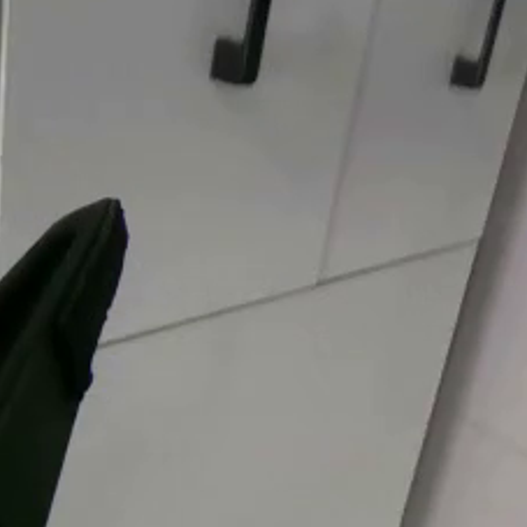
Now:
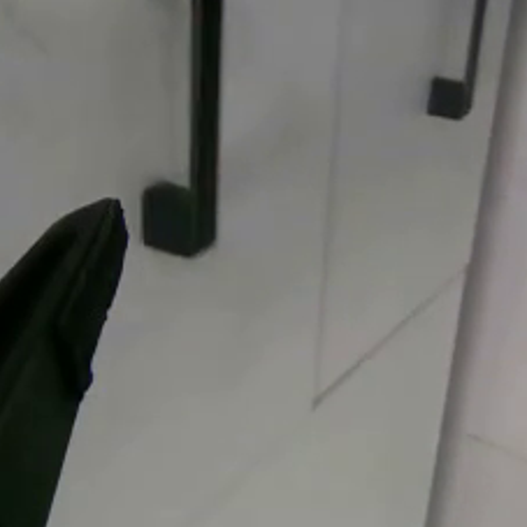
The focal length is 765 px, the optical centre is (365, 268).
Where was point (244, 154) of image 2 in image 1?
[291, 46]
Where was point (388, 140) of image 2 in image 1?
[408, 84]
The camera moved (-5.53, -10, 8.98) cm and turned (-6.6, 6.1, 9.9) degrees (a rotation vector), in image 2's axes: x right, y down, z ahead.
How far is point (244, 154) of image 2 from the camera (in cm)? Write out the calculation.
In image 1: (291, 46)
Lens distortion: small
Without the rotation = (291, 46) rotated by (6.6, -6.1, -9.9) degrees = (156, -34)
Shift in y = -34 − 154 = -188 px
Pixels from centre = -34 − 268 = -302 px
Depth = (focal length × move down − pixels from centre × move ahead) ÷ shift = (765 × (-10) − (-302) × 8.98) ÷ (-188) = (-7650 − (-2711.96)) ÷ (-188) = -4938.04 ÷ (-188) = 26.3 cm
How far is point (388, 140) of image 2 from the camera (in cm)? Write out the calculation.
In image 1: (408, 84)
Lens distortion: small
Without the rotation = (408, 84) rotated by (6.6, -6.1, -9.9) degrees = (286, -10)
Shift in y = -10 − 140 = -150 px
Pixels from centre = -10 − 268 = -278 px
Depth = (focal length × move down − pixels from centre × move ahead) ÷ shift = (765 × (-10) − (-278) × 8.98) ÷ (-150) = (-7650 − (-2496.44)) ÷ (-150) = -5153.56 ÷ (-150) = 34.4 cm
